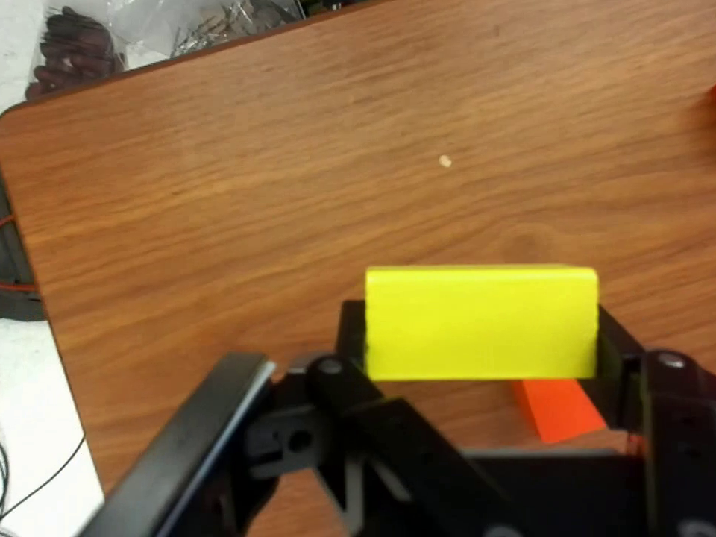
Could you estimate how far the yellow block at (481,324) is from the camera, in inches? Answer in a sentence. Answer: The estimated depth of the yellow block at (481,324) from the camera is 5.5 in.
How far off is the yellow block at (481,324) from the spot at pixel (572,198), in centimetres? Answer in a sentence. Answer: The distance of the spot at pixel (572,198) from the yellow block at (481,324) is about 12.3 cm.
